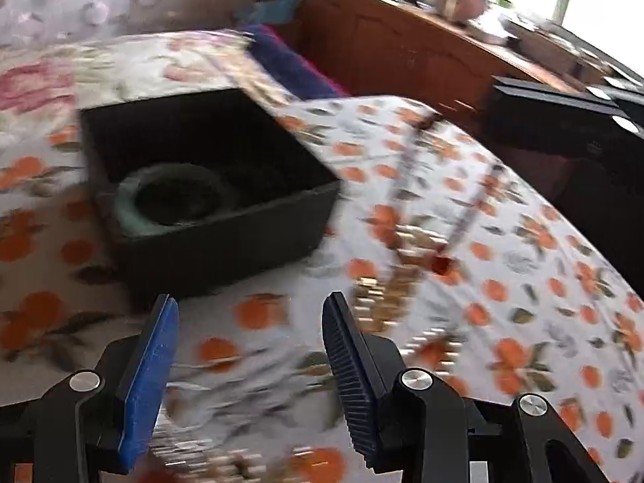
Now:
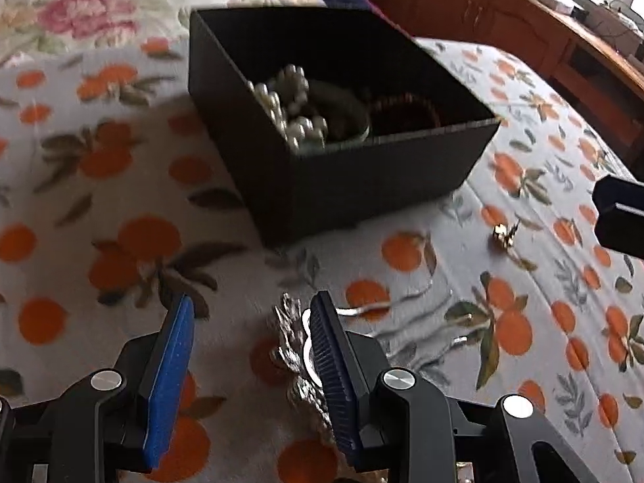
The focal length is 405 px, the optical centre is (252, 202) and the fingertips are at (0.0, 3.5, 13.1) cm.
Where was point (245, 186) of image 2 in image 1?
[116, 264]
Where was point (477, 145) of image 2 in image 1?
[321, 210]
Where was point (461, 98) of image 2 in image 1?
[310, 167]
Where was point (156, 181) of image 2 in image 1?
[49, 262]
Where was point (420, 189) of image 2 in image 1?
[274, 254]
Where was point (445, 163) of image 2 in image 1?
[292, 230]
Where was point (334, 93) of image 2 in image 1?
[197, 174]
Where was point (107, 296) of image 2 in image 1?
[9, 355]
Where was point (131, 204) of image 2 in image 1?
[29, 282]
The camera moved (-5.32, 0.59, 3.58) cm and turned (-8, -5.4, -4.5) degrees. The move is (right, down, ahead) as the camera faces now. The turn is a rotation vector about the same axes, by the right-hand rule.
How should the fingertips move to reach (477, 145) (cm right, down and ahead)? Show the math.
In image 1: (321, 210)
Lens distortion: too large to triangulate
Depth: about 18.3 cm
Right of the camera: about 11.5 cm
Down from the camera: about -2.9 cm
From the fingertips = (right, down, depth) - fingertips = (11.5, -2.9, 18.3) - (0.0, 3.5, 13.1) = (11.5, -6.4, 5.2) cm
Would the fingertips close on that exact spot? no
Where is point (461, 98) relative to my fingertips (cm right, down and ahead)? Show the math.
In image 1: (310, 167)
Lens distortion: too large to triangulate
Depth: about 19.6 cm
Right of the camera: about 11.5 cm
Down from the camera: about -5.7 cm
From the fingertips = (right, down, depth) - fingertips = (11.5, -5.7, 19.6) - (0.0, 3.5, 13.1) = (11.5, -9.2, 6.5) cm
Would the fingertips close on that exact spot? no
